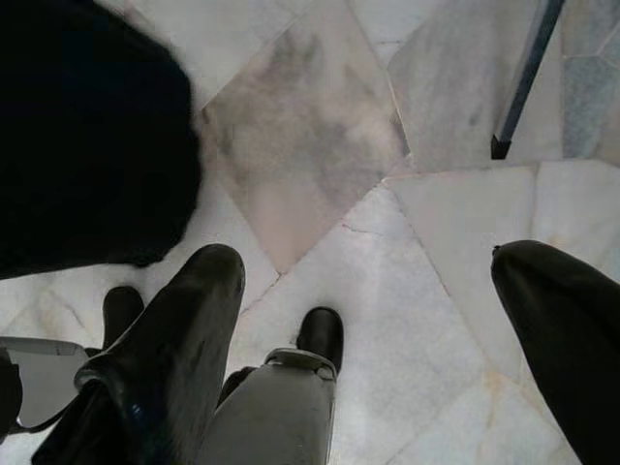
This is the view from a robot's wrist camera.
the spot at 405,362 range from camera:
62.4 cm
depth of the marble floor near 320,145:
66.0 cm
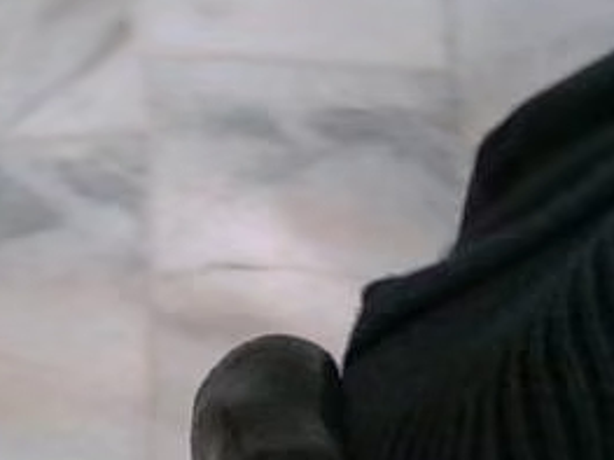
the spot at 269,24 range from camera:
95.8 cm
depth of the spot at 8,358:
81.5 cm
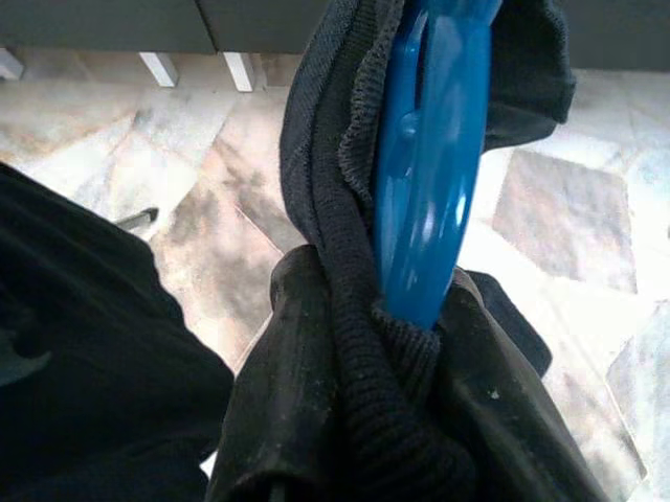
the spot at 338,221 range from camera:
7.9 cm
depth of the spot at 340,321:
6.1 cm
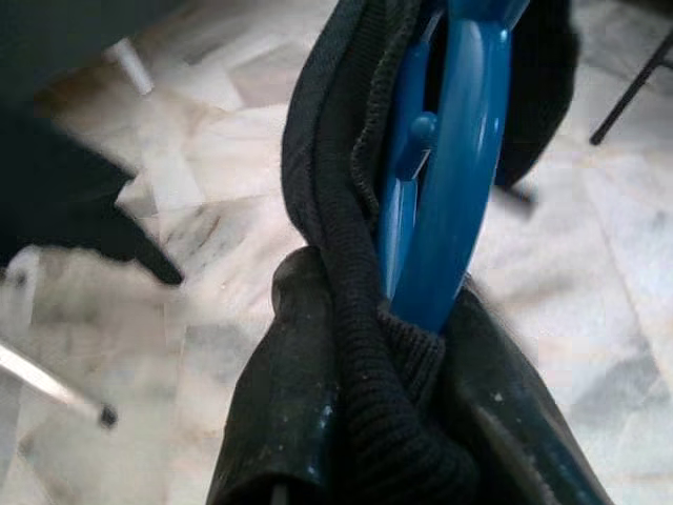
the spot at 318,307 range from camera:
6.5 cm
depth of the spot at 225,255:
97.5 cm
